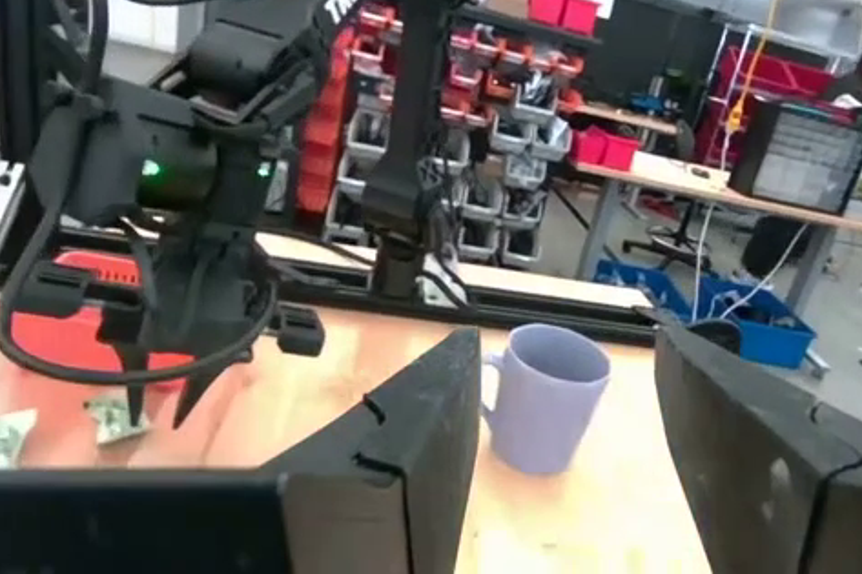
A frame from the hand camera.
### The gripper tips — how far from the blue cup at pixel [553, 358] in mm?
400 mm

